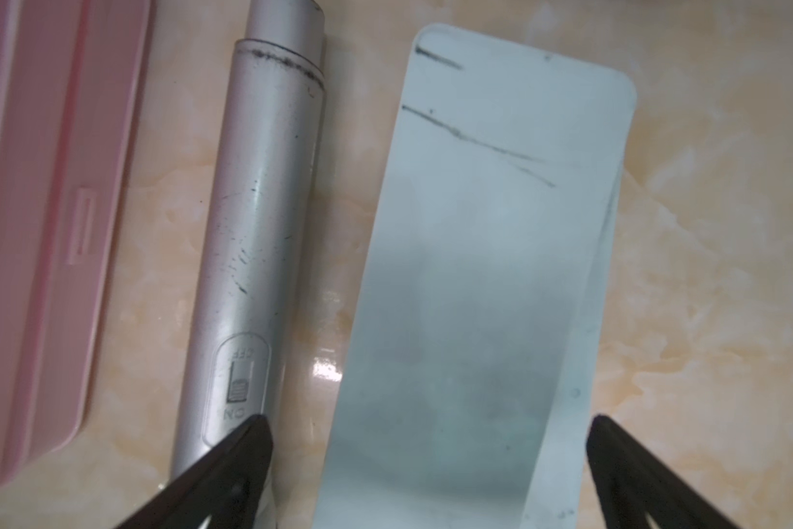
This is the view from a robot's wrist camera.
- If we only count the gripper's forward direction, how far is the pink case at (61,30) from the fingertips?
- About 5.3 centimetres.
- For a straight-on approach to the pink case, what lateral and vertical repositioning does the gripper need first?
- Left 11.4 centimetres, then up 10.1 centimetres.
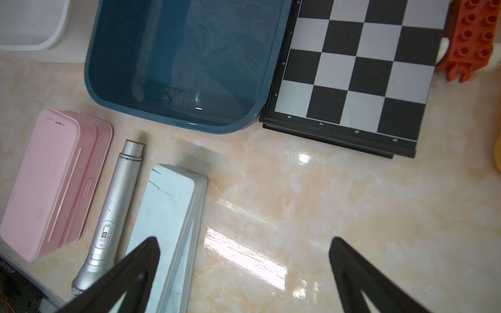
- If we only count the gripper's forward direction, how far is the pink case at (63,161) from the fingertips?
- About 15.0 centimetres.
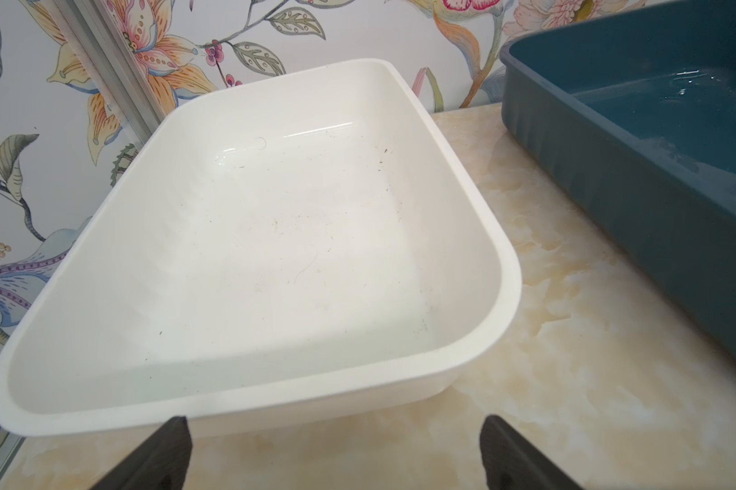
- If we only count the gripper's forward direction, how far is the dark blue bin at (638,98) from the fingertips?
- About 28.1 centimetres.
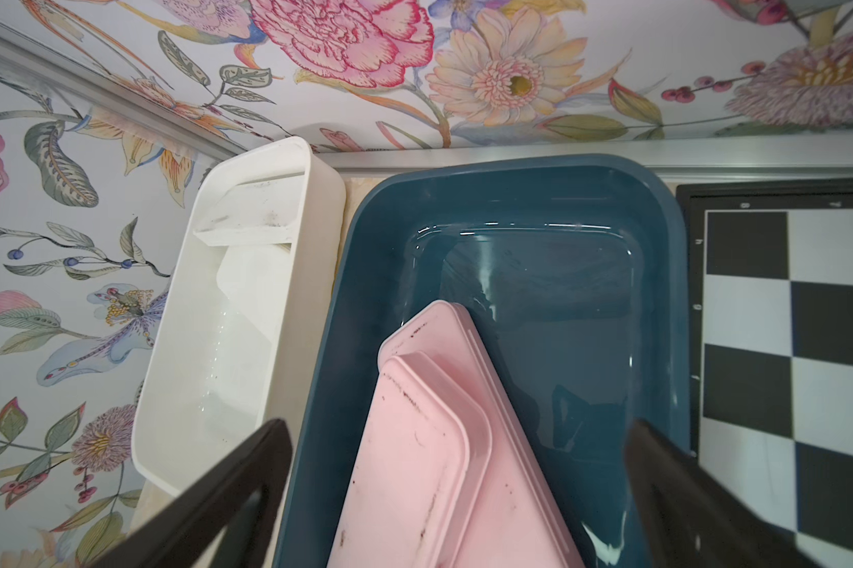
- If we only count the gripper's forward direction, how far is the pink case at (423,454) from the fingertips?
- About 6.8 centimetres.
